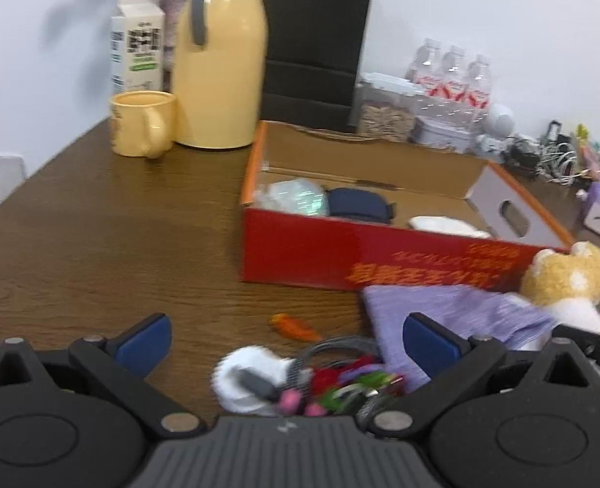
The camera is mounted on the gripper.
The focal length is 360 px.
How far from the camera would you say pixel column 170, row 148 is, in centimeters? It's roughly 50.0 cm from the lens.
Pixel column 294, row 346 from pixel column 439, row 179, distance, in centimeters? My estimate is 35.5 cm.
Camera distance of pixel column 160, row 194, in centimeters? It's 39.2 cm away.
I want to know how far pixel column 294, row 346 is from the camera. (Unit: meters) Around 0.250 m.
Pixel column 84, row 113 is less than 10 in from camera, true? no
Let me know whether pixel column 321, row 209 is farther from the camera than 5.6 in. yes
